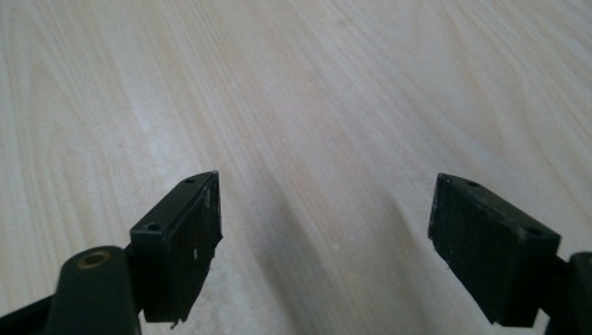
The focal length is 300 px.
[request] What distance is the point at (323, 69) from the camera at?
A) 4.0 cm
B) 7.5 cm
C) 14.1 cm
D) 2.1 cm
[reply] C
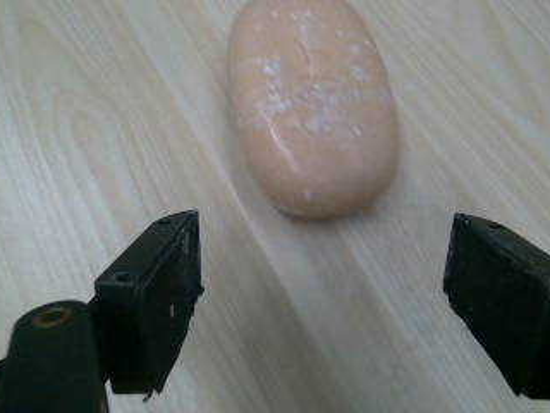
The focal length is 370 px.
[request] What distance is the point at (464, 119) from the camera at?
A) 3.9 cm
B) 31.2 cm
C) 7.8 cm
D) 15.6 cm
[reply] D
